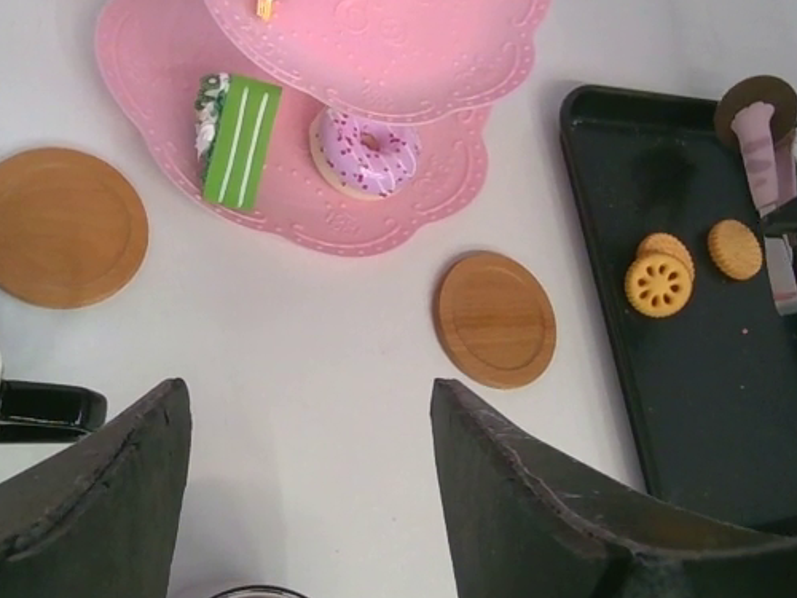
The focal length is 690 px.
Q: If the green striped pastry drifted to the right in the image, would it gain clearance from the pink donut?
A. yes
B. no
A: B
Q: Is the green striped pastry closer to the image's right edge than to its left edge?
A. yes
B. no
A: B
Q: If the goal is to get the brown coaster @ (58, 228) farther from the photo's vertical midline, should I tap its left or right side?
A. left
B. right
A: B
